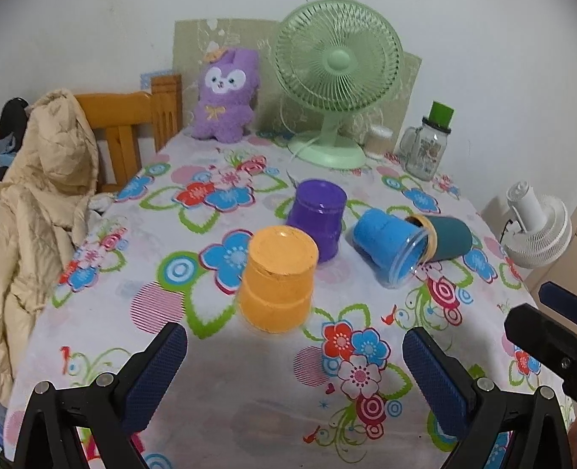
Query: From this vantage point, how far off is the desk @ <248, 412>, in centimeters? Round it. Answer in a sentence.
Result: From the lens, the desk @ <248, 412> is about 16 cm away.
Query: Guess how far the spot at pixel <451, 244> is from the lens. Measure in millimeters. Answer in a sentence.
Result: The camera sees the spot at pixel <451, 244> at a depth of 301 mm.
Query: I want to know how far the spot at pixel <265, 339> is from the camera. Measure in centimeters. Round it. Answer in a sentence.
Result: The distance between the lens and the spot at pixel <265, 339> is 22 cm.
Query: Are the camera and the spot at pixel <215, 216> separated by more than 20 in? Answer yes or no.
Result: no
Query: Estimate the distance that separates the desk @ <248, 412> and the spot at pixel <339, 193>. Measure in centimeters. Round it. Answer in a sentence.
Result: Between the desk @ <248, 412> and the spot at pixel <339, 193>, the distance is 22 cm.
